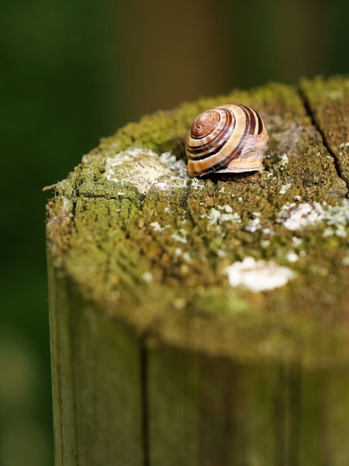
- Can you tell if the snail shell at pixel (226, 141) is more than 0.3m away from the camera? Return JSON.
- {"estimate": false}
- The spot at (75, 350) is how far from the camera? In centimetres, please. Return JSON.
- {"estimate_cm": 14.3}
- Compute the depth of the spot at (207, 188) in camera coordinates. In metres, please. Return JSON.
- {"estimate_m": 0.175}
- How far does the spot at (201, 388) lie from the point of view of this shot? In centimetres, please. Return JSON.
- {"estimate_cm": 13.1}
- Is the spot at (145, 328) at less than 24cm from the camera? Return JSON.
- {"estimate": true}
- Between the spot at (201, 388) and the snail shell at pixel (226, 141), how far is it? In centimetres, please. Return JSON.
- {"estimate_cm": 7.6}
